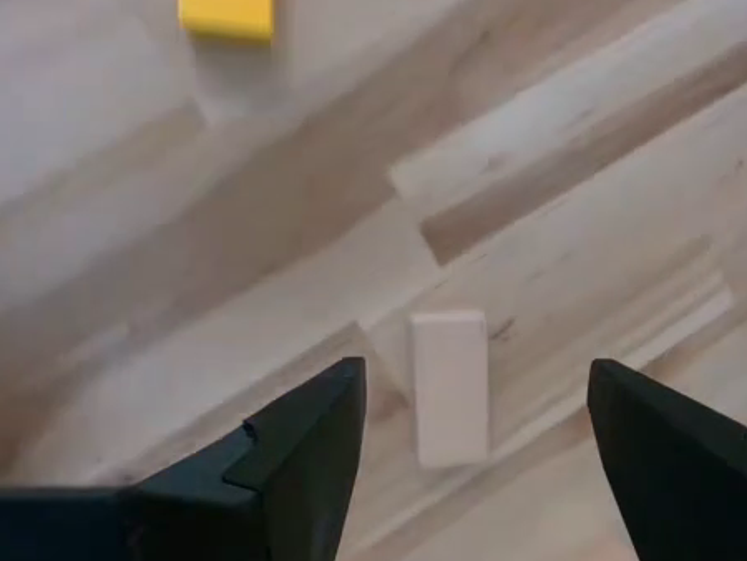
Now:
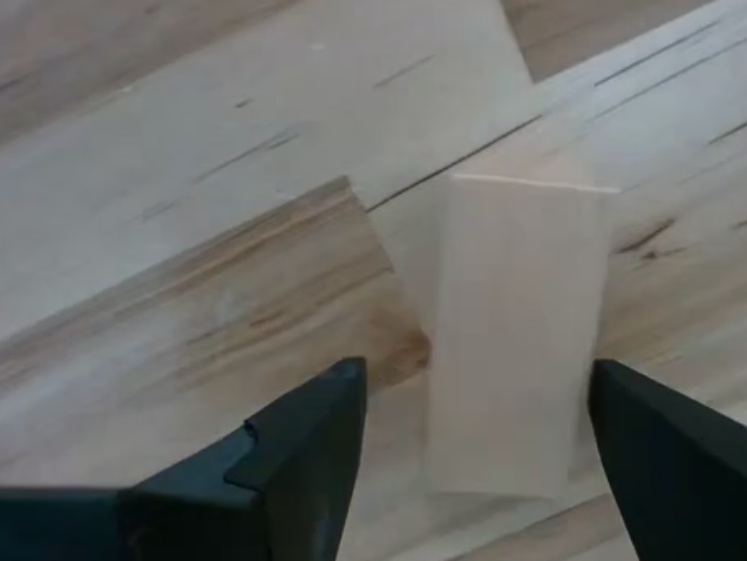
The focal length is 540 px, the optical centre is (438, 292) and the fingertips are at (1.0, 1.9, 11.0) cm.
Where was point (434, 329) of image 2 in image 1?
[411, 391]
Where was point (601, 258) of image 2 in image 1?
[484, 346]
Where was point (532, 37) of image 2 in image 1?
[438, 246]
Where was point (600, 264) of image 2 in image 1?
[484, 350]
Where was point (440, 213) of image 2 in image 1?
[403, 332]
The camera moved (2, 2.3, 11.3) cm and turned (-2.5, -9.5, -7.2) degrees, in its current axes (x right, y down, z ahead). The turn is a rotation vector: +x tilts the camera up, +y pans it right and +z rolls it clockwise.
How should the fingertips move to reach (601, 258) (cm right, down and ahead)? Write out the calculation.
Match in image 1: (484, 346)
Lens distortion: small
With the camera's turn undone = (484, 346) rotated by (2.5, 9.5, 7.2) degrees = (570, 335)
Shift in y = 335 - 258 = 77 px
Pixels from centre = 335 - 292 = 43 px
Depth = (focal length * move down - pixels from centre * move ahead) / shift = (540 * 2.3 - 43 * 11.3) / 77 = (1242 - 485.9) / 77 = 756.1 / 77 = 9.8 cm
Right of the camera = (x - centre x) * depth / focal length = (601 - 438) * 9.8 / 540 = 3.0 cm
Down from the camera = (y - centre y) * depth / focal length = (258 - 292) * 9.8 / 540 = -0.6 cm
From the fingertips = (right, down, depth) - fingertips = (3.0, -0.6, 9.8) - (1.0, 1.9, 11.0) = (2.0, -2.5, -1.2) cm
If I closed now, would that point be between the fingertips? no
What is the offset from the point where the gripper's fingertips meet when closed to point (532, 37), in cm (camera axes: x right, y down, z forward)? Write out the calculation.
Match in image 1: (438, 246)
Lens distortion: small
With the camera's turn undone = (438, 246) rotated by (2.5, 9.5, 7.2) degrees = (536, 227)
Shift in y = 227 - 37 = 190 px
Pixels from centre = 227 - 292 = -65 px
Depth = (focal length * move down - pixels from centre * move ahead) / shift = (540 * 2.3 - (-65) * 11.3) / 190 = (1242 - (-734.5)) / 190 = 1976.5 / 190 = 10.4 cm
Right of the camera = (x - centre x) * depth / focal length = (532 - 438) * 10.4 / 540 = 1.8 cm
Down from the camera = (y - centre y) * depth / focal length = (37 - 292) * 10.4 / 540 = -4.9 cm
From the fingertips = (right, down, depth) - fingertips = (1.8, -4.9, 10.4) - (1.0, 1.9, 11.0) = (0.8, -6.8, -0.6) cm
If I closed now, would that point be between the fingertips? no
